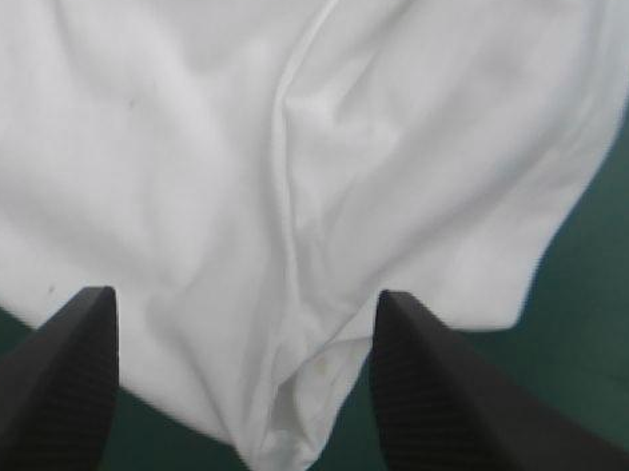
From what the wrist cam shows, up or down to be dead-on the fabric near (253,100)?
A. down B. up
B. up

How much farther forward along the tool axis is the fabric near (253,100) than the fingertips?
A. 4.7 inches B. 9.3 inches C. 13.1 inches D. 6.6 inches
A. 4.7 inches

